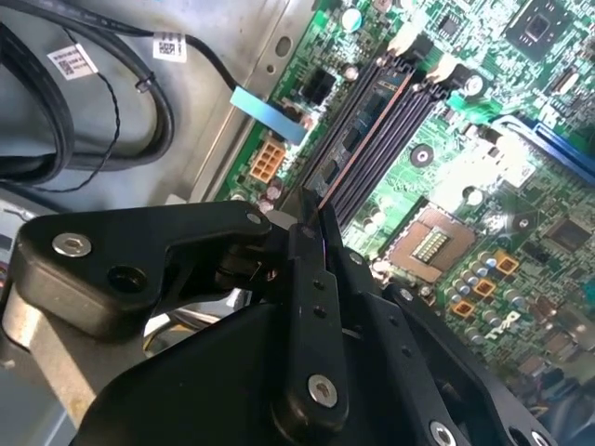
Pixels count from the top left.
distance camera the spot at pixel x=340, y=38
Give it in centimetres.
The camera is 16.2 cm from the spot at pixel x=340, y=38.
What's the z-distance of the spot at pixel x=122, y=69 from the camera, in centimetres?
It's about 17.5 cm away.
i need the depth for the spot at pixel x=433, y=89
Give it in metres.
The camera is 0.160 m from the spot at pixel x=433, y=89.
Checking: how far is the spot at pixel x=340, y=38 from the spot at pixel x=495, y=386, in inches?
I get 5.7 in.
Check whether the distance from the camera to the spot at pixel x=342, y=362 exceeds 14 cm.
No.
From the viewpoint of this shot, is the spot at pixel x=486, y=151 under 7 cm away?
No.
